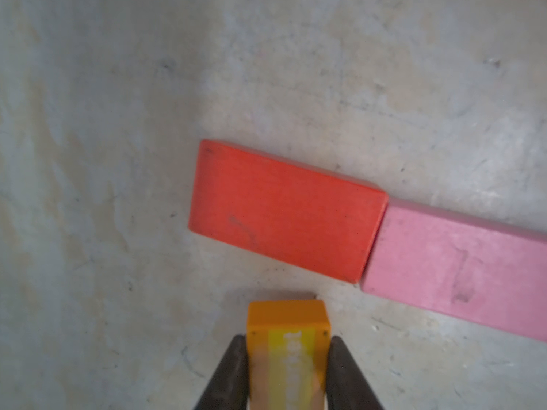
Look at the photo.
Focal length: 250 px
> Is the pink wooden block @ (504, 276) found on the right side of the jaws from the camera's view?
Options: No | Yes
Yes
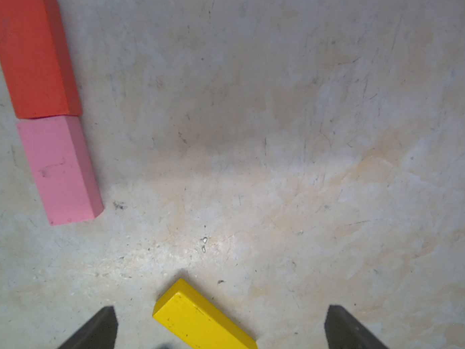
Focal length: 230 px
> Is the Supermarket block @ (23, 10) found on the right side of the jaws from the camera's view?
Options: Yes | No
No
